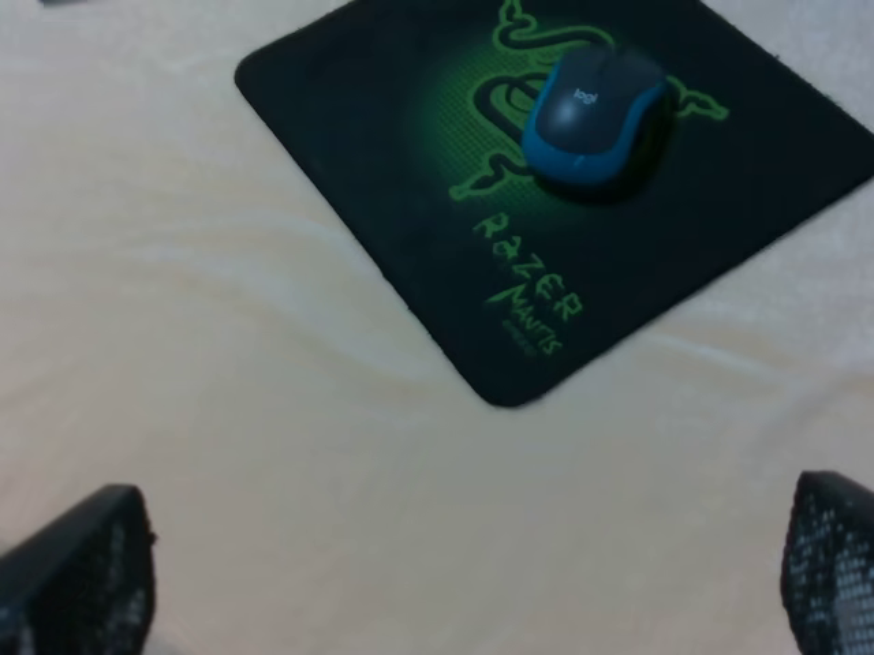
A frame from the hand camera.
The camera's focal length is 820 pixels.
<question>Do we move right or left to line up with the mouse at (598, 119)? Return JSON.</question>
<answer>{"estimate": "right"}</answer>
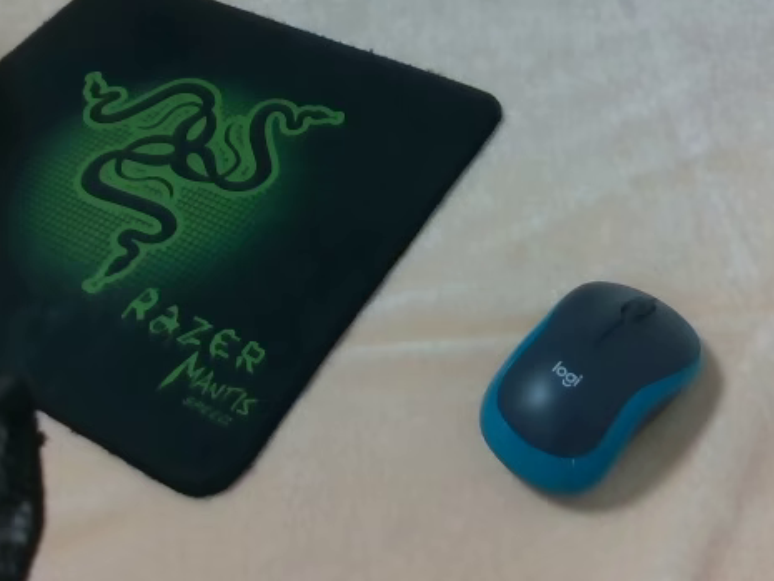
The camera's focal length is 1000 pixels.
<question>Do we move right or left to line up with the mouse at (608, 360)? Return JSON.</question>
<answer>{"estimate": "right"}</answer>
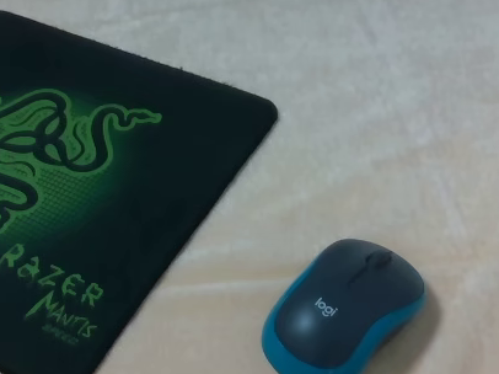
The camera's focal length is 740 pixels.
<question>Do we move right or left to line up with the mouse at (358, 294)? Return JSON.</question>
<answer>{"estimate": "right"}</answer>
